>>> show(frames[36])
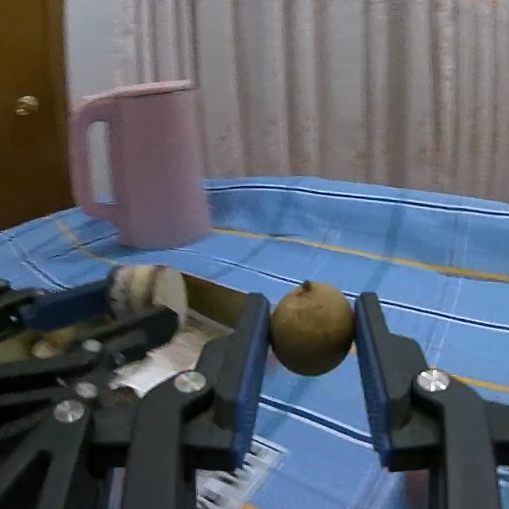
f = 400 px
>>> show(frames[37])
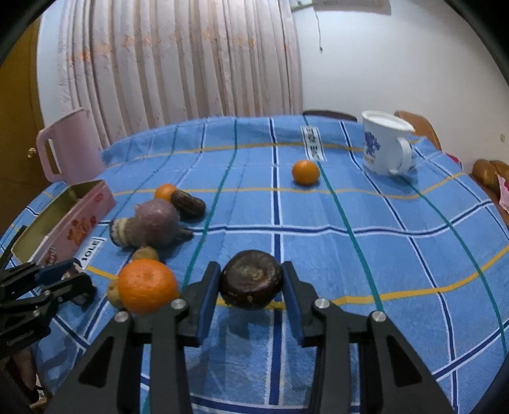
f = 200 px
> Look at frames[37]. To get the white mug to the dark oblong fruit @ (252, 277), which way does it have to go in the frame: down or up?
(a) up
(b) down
b
